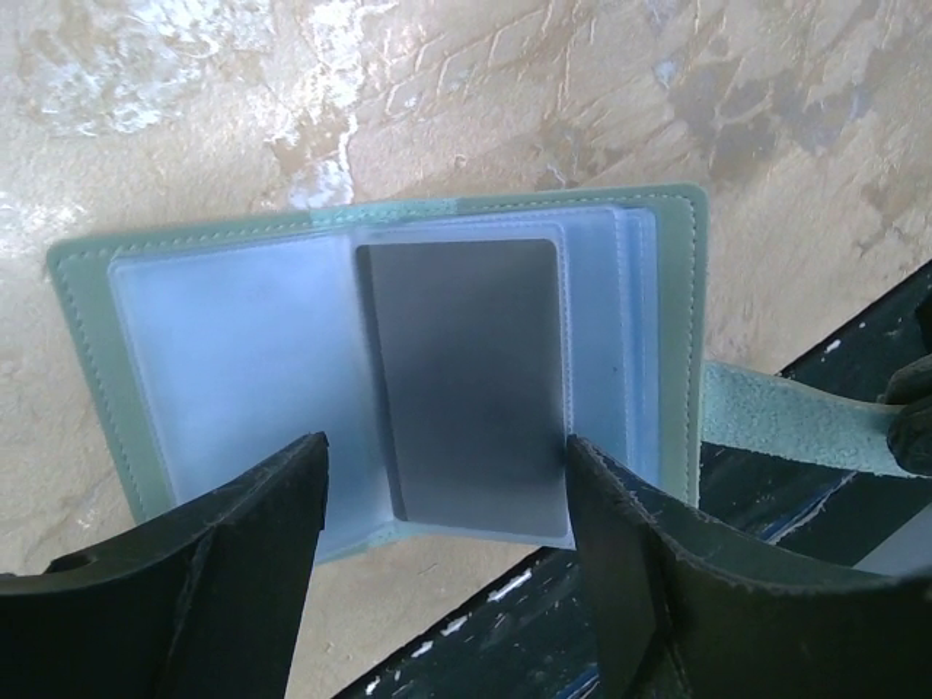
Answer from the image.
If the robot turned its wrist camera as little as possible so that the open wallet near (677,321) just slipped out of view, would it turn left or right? left
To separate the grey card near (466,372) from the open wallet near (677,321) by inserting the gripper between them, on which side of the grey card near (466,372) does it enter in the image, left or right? right
